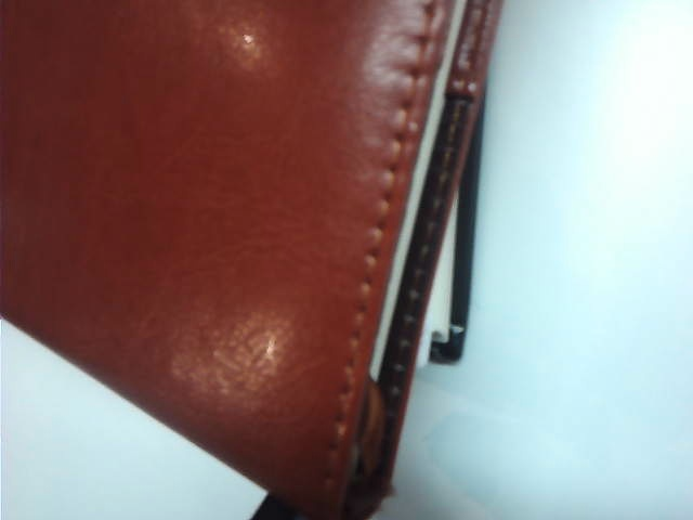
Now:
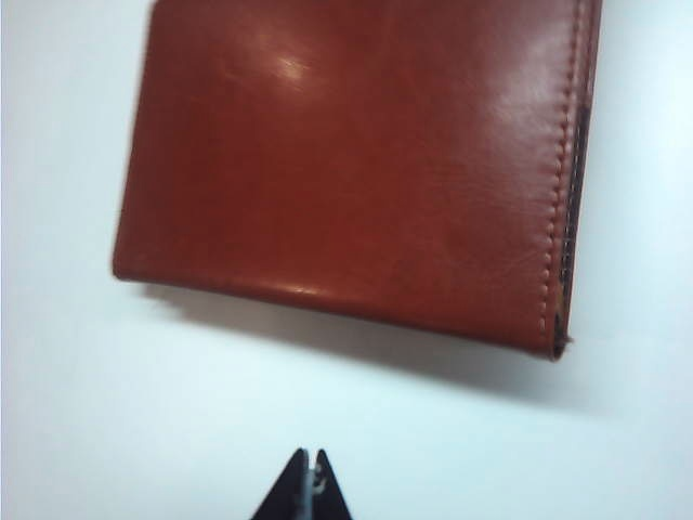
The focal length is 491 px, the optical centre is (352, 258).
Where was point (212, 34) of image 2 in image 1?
out of view
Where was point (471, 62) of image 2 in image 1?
out of view
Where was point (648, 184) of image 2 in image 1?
[592, 90]
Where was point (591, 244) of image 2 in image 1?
[514, 192]
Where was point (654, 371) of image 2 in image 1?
[618, 382]
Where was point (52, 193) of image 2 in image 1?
out of view
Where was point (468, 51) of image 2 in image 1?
out of view
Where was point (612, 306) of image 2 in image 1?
[549, 284]
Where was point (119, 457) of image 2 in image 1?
out of view
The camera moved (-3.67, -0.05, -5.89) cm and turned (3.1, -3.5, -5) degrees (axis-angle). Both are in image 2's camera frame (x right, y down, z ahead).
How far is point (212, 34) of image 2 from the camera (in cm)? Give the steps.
In image 1: out of view, so can't triangulate
Depth by eye ~ 22.4 cm
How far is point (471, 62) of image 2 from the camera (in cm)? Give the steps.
In image 1: out of view, so can't triangulate
Depth by eye ~ 14.6 cm
